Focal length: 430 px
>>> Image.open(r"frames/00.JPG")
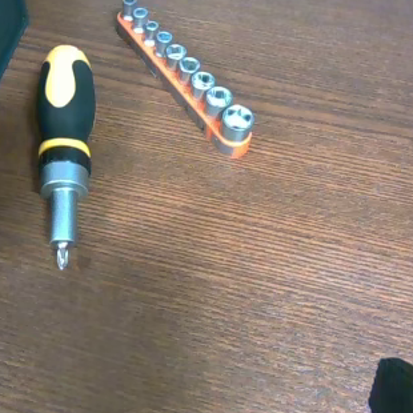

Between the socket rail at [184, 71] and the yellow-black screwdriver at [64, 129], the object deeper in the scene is the socket rail.
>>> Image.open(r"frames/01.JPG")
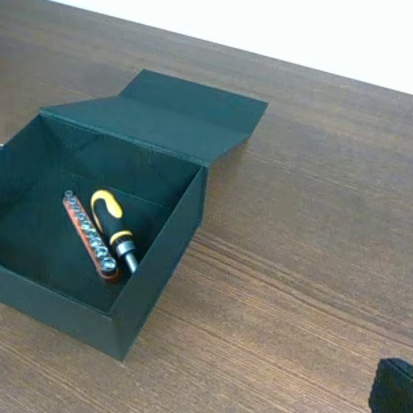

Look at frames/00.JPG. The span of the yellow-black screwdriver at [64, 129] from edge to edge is 0.9 in.
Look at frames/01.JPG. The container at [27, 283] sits 13.2 in from the camera.
